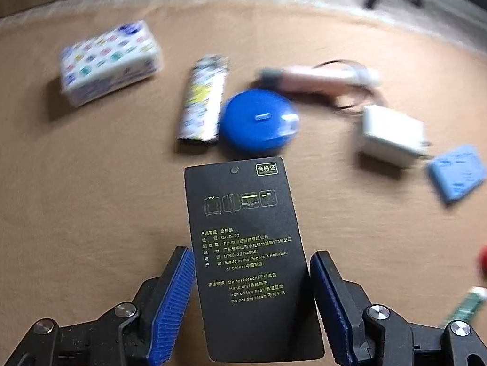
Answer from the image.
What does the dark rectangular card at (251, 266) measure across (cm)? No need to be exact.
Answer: 5
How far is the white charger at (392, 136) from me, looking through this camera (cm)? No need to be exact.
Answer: 19
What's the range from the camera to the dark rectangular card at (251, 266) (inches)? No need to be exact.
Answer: 5
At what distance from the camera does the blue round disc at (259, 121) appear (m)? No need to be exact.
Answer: 0.19
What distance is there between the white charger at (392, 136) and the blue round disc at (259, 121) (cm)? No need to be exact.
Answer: 10
